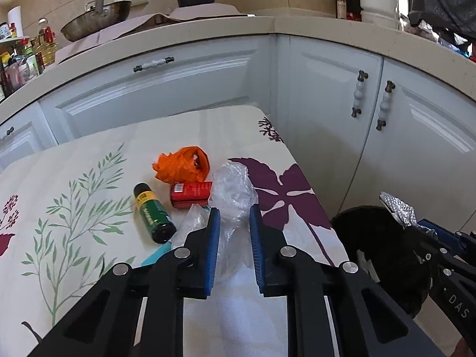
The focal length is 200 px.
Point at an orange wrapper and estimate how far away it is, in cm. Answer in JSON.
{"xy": [188, 165], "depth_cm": 19.4}
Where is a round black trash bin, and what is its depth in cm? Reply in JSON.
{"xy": [368, 230], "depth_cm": 38.3}
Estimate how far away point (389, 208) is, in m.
0.144
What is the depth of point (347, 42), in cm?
35.5
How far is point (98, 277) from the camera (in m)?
0.130
